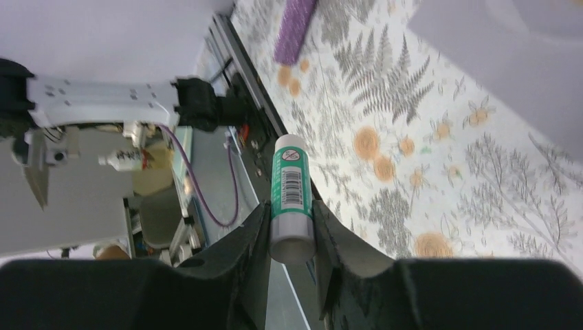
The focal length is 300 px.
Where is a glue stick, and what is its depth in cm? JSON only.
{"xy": [292, 242], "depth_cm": 11.6}
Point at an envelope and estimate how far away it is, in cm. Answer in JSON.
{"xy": [511, 40], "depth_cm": 24.9}
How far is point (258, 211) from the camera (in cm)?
12.2
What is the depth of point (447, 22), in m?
0.290
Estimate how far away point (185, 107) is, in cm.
50.8
